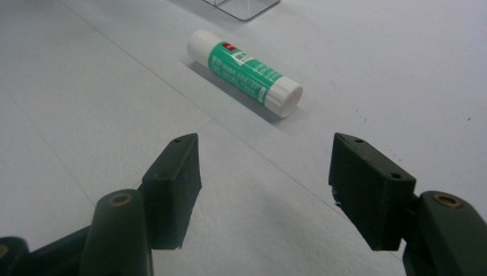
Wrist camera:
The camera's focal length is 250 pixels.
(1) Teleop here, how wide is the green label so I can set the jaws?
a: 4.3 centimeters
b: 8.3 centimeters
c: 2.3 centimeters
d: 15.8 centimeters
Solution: c
